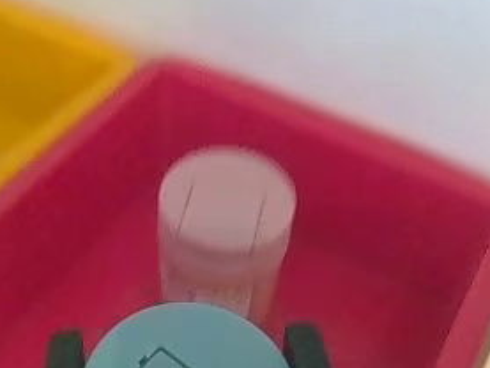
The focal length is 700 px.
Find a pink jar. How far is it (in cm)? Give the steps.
Location: (227, 200)
Endpoints: (160, 213), (287, 245)
Apparent size = sqrt((287 - 160)^2 + (245 - 213)^2) = 131 px
Real size: about 4.6 cm
Depth = focal length * real size / apparent size = 700 * 4.6 / 131 = 24.6 cm
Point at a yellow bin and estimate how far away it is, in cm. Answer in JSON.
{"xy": [9, 75], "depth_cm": 38.2}
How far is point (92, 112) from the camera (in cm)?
30.8
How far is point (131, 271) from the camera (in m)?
0.328
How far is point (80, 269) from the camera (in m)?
0.329
